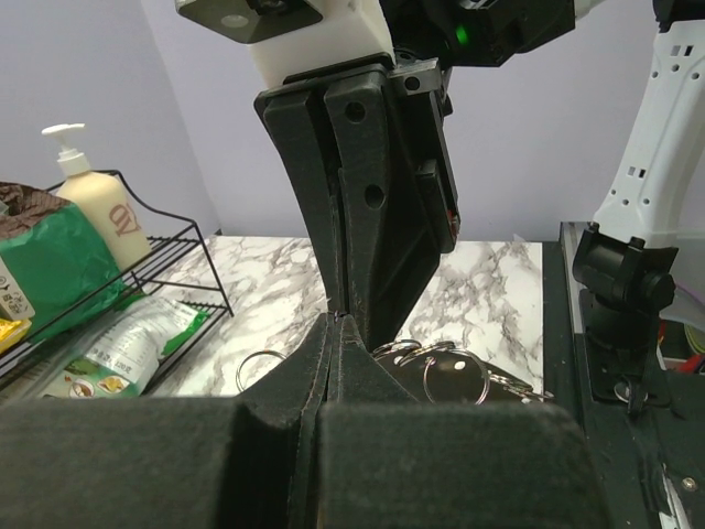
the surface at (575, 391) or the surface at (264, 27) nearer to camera The surface at (264, 27).
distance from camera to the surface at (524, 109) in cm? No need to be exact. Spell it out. Sixty-eight centimetres.
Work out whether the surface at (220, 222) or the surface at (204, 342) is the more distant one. The surface at (220, 222).
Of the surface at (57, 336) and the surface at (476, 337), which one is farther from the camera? The surface at (476, 337).
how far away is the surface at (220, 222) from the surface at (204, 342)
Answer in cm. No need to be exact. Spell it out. Forty-five centimetres.
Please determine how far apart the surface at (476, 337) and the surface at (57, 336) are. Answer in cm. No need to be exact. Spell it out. Fifty centimetres.
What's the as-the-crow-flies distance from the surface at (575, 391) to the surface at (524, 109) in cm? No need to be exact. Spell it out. Forty-five centimetres.
